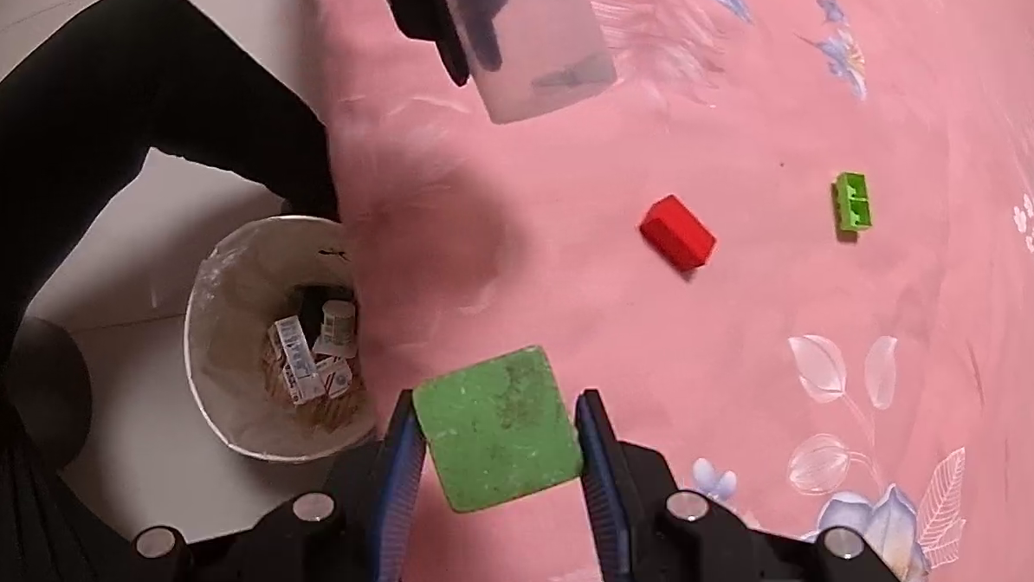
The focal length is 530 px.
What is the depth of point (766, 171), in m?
0.333
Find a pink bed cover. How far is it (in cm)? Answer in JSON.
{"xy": [944, 385], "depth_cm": 32.7}
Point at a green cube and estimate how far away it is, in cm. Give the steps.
Location: (501, 436)
Opposite edges: (431, 454), (564, 408)
Span in pixels = sqrt((564 - 431)^2 + (454 - 408)^2) = 141 px
Actual span: about 2.9 cm
Depth = focal length * actual span / span in pixels = 530 * 2.9 / 141 = 10.9 cm
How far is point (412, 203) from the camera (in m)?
0.265
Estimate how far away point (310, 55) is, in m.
0.869
